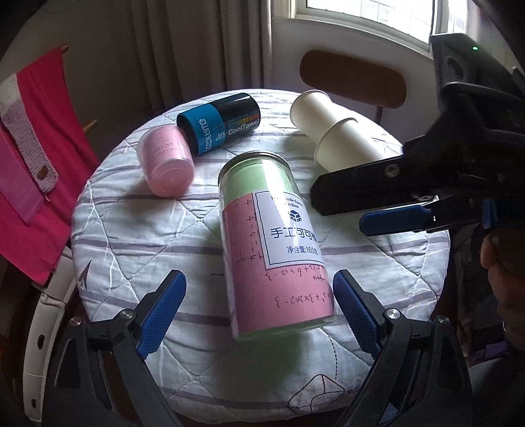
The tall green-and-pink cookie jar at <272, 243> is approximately 2.2 inches in width.
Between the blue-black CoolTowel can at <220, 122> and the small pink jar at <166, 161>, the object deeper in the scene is the blue-black CoolTowel can.
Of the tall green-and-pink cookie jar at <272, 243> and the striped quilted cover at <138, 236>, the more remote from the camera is the striped quilted cover.
